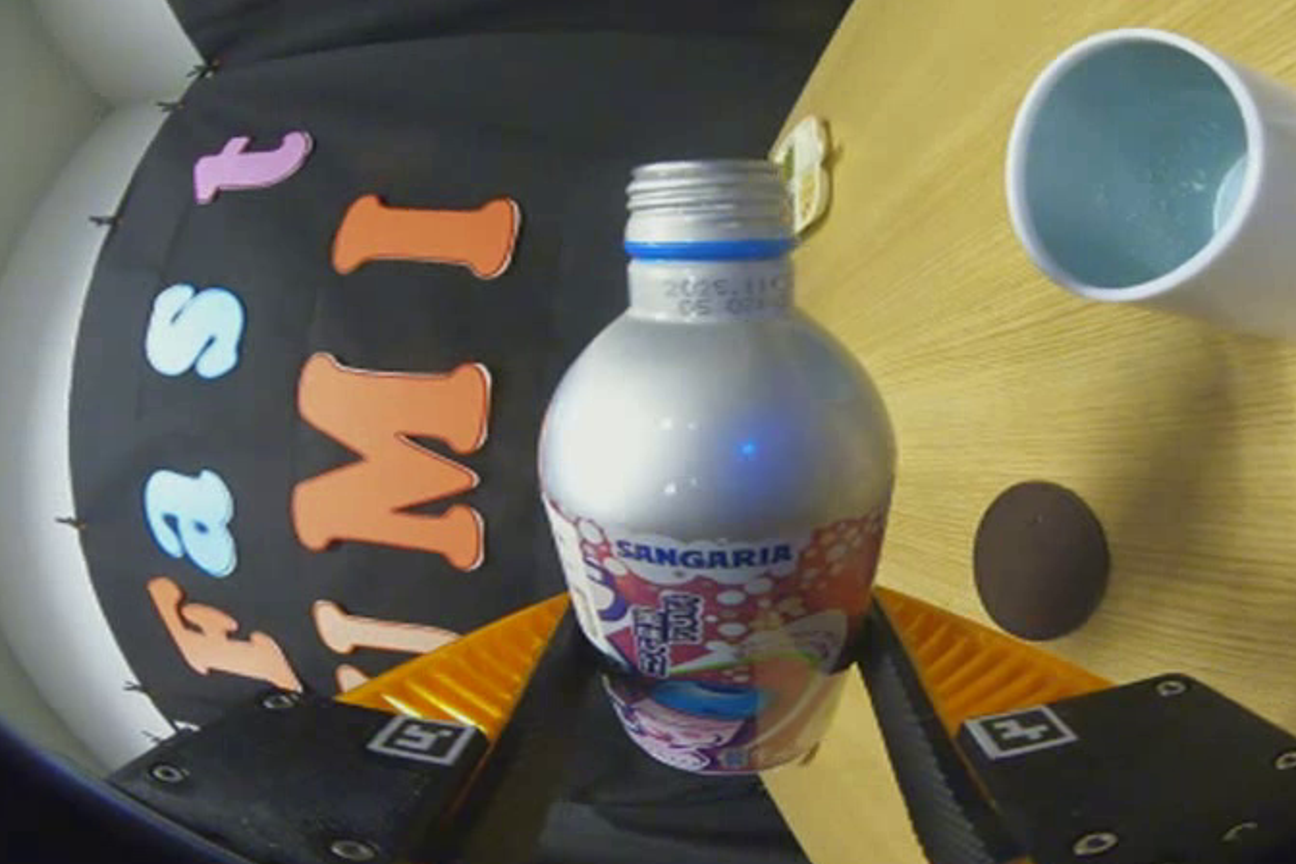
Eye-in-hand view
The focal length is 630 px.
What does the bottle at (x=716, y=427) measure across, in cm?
5.9 centimeters
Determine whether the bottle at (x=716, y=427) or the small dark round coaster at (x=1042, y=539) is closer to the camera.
The bottle
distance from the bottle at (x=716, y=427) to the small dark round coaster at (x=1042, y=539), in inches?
7.2 inches
